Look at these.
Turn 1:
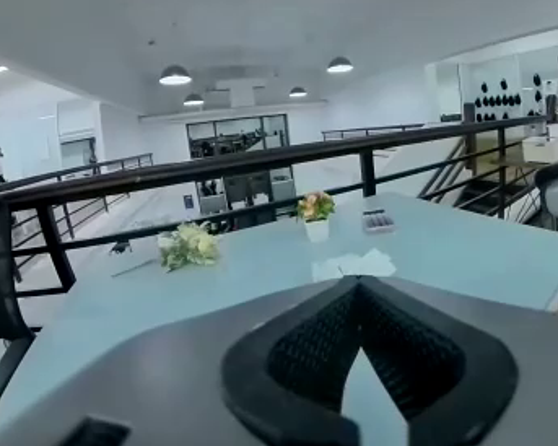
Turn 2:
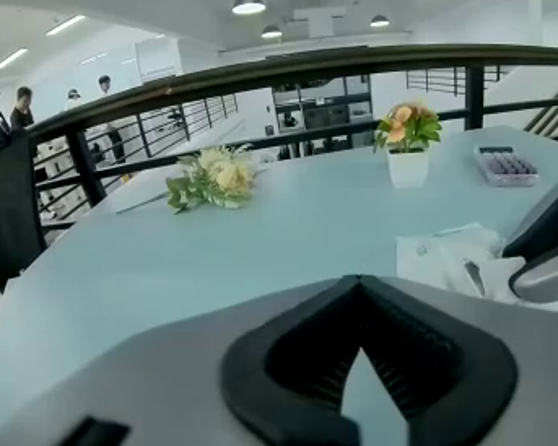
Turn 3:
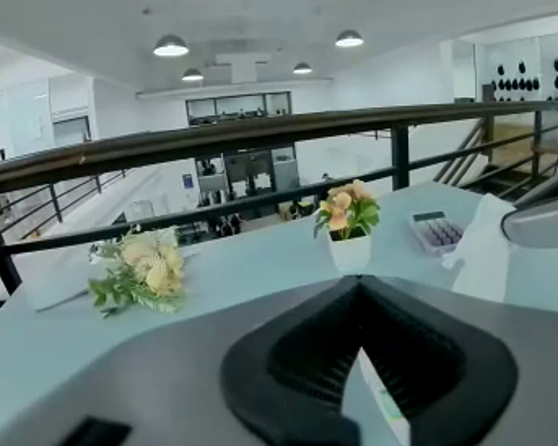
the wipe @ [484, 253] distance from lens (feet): 0.5
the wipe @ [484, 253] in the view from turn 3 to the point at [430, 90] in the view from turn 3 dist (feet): 15.3
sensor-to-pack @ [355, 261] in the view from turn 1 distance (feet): 1.7
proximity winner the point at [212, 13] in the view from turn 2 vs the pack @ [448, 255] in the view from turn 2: pack @ [448, 255] in the view from turn 2
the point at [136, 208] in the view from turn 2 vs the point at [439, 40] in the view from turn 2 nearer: point at [136, 208] in the view from turn 2
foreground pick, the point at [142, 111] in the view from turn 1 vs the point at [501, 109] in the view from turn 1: point at [501, 109] in the view from turn 1
